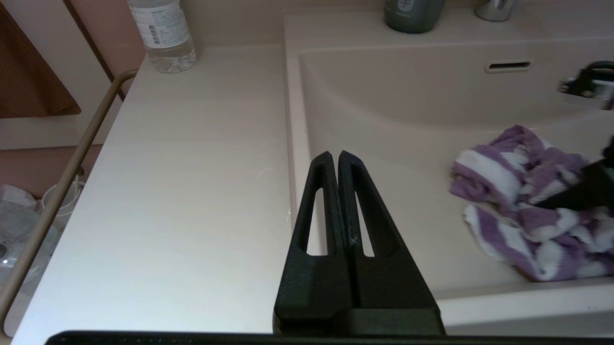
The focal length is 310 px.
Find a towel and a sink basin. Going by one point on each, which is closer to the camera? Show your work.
Towel: at (512, 171), depth ≈ 38.0 cm
Sink basin: at (401, 97), depth ≈ 44.5 cm
Comparison: 38.0 < 44.5
Closer: towel
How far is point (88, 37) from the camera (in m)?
0.487
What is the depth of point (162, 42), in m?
0.424
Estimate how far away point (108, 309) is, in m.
0.254
